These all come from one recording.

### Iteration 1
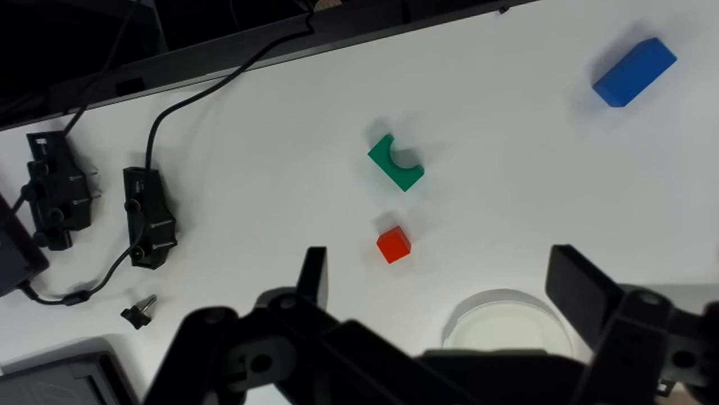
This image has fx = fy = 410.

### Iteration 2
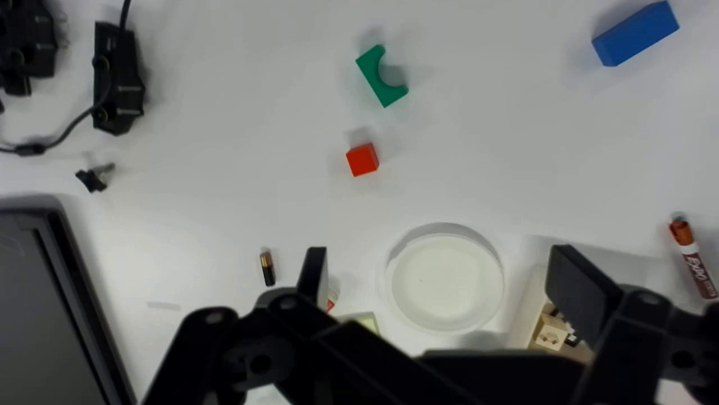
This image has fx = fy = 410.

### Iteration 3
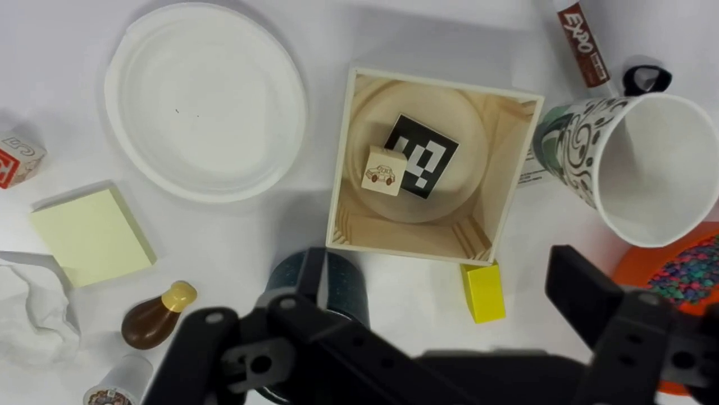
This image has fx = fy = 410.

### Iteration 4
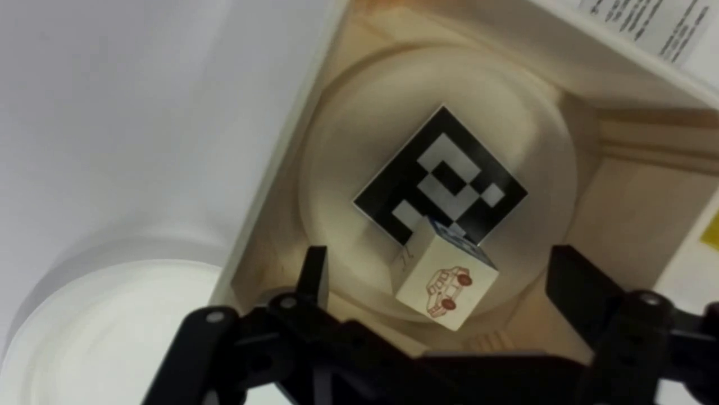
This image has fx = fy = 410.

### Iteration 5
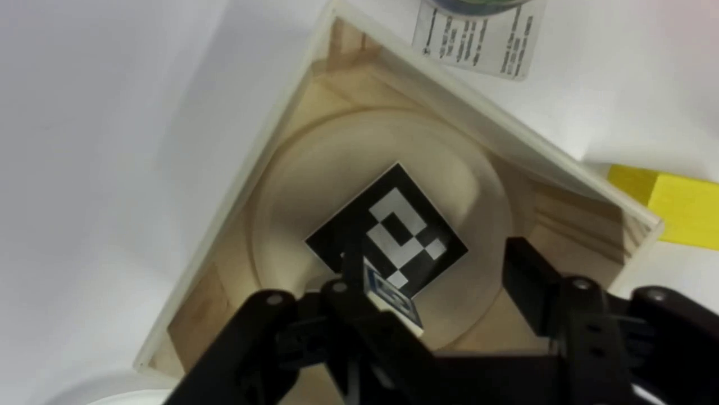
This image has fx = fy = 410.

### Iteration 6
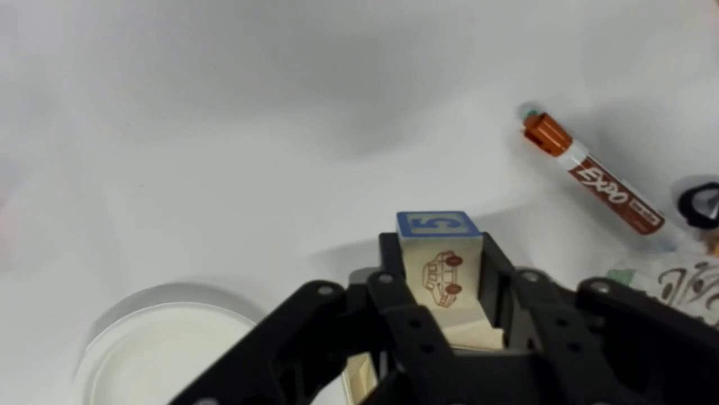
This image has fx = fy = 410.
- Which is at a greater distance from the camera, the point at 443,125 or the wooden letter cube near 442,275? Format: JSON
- {"answer": "point at 443,125"}
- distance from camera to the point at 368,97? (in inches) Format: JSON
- {"answer_in": 9.8}
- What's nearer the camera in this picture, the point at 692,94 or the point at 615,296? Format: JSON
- {"answer": "point at 615,296"}
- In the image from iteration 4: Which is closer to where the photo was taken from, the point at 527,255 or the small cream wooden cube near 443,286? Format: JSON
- {"answer": "small cream wooden cube near 443,286"}
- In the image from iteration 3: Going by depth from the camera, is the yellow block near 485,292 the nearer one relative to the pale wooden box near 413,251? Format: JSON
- {"answer": false}
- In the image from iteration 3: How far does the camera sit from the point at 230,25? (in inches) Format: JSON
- {"answer_in": 11.7}
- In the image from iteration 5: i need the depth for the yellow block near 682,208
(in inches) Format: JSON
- {"answer_in": 7.0}
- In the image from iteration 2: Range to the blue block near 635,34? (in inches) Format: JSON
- {"answer_in": 15.2}
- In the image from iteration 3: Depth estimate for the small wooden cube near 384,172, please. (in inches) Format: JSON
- {"answer_in": 12.4}
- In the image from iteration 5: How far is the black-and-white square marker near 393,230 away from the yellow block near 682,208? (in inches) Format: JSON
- {"answer_in": 4.9}
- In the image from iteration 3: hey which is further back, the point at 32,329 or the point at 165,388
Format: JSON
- {"answer": "point at 32,329"}
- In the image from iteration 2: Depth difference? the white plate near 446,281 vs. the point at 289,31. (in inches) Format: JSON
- {"answer_in": 2.9}
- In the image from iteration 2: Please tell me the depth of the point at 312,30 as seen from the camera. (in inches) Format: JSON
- {"answer_in": 18.1}
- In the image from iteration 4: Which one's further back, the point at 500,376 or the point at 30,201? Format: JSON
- {"answer": "point at 30,201"}
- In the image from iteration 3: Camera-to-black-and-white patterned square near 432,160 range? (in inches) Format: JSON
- {"answer_in": 13.4}
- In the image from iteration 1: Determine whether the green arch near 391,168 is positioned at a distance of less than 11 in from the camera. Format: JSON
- {"answer": false}
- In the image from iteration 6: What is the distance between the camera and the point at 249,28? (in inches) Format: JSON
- {"answer_in": 9.5}
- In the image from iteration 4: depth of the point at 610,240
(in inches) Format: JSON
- {"answer_in": 6.7}
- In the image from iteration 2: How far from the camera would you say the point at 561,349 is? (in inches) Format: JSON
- {"answer_in": 21.0}
